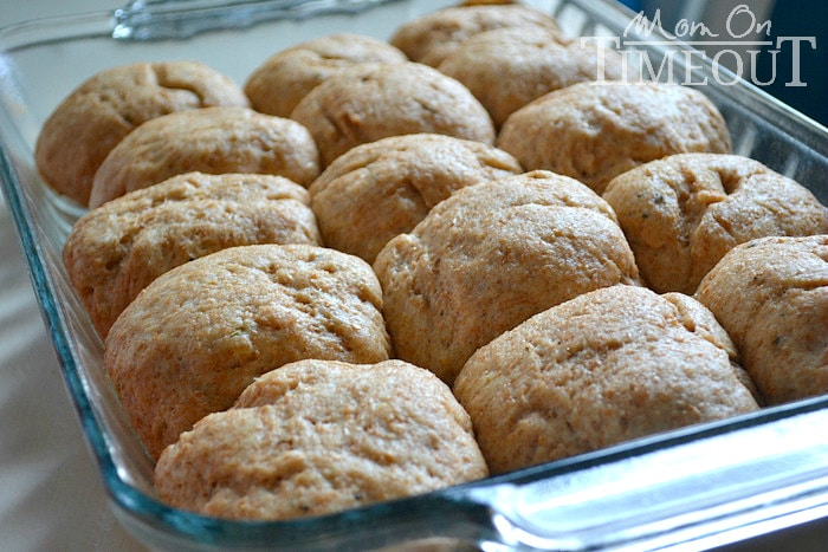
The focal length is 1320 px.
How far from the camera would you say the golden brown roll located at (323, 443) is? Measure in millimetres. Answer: 277 millimetres
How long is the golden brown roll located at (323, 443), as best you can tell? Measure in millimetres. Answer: 68 millimetres
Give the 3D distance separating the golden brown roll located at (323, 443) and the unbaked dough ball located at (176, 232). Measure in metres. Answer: 0.102 metres
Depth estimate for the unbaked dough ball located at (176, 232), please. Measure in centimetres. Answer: 35.5 centimetres
